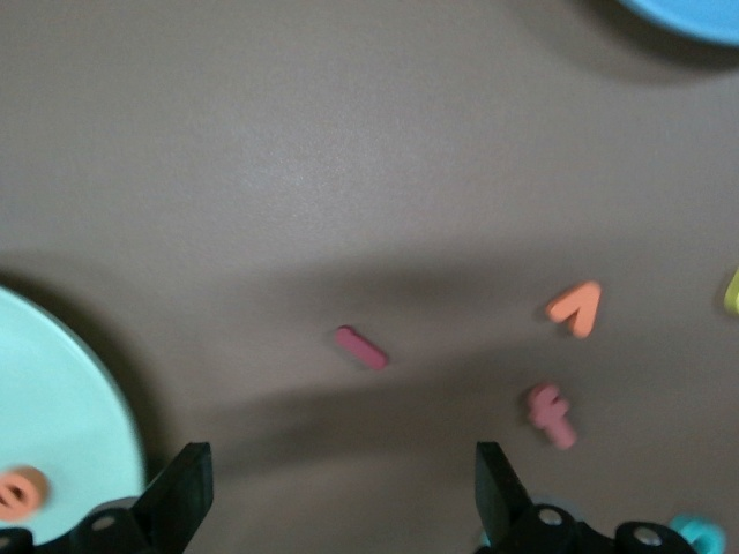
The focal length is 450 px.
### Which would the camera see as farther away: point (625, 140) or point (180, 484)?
point (625, 140)

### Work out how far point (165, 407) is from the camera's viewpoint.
22.1 centimeters

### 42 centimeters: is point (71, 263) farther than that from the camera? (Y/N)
N

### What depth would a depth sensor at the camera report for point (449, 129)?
20.9 centimeters

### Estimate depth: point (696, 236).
21.7 centimeters

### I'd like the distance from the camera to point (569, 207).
21.4 centimeters

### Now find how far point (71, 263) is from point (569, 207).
24.0 centimeters

